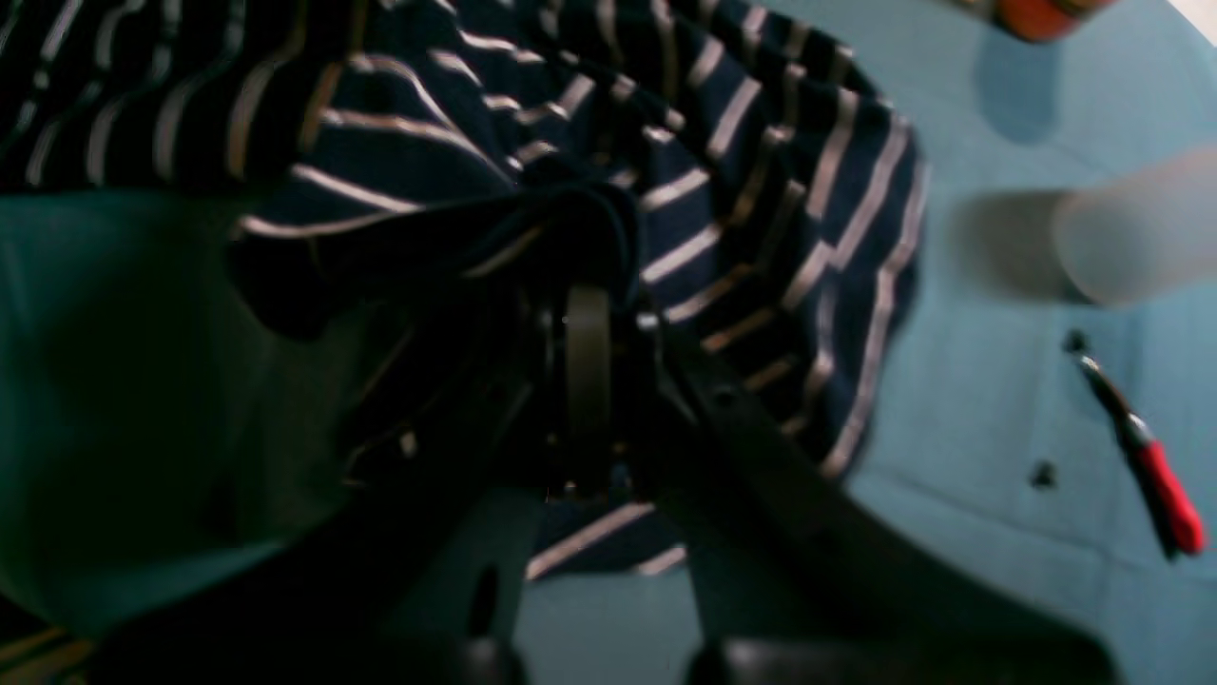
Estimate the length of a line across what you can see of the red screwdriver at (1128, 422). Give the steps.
True size ≈ 15.6 cm
Edges: (1079, 333), (1200, 552)
Size in pixels = √((1200 - 1079)² + (552 - 333)²) = 250 px
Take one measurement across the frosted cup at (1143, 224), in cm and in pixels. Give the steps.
True size ≈ 7.1 cm
Edges: (1129, 176), (1164, 290)
Size in pixels = √((1164 - 1129)² + (290 - 176)²) = 119 px
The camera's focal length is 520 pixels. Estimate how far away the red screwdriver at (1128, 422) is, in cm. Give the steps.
Depth = focal length × true size / size in pixels = 520 × 15.6 / 250 = 32.4 cm
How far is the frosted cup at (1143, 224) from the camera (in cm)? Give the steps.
Depth = focal length × true size / size in pixels = 520 × 7.1 / 119 = 31.0 cm
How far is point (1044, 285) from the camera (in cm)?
32.7
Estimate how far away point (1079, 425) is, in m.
0.31
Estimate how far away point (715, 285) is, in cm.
25.1
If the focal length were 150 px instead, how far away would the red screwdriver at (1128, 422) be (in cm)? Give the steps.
Depth = focal length × true size / size in pixels = 150 × 15.6 / 250 = 9.4 cm
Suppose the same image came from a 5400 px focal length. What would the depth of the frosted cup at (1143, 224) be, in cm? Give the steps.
Depth = focal length × true size / size in pixels = 5400 × 7.1 / 119 = 322.2 cm
